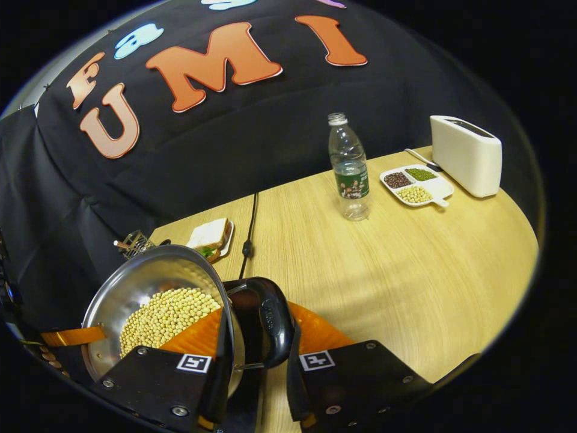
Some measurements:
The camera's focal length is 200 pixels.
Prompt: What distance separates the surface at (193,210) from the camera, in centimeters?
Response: About 72 centimeters

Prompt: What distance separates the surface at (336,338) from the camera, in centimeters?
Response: About 9 centimeters

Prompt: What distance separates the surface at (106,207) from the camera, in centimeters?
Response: About 61 centimeters

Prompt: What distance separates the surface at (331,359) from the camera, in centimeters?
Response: About 6 centimeters

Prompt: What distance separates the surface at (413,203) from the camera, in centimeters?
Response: About 35 centimeters

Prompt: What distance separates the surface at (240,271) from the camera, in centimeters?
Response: About 36 centimeters

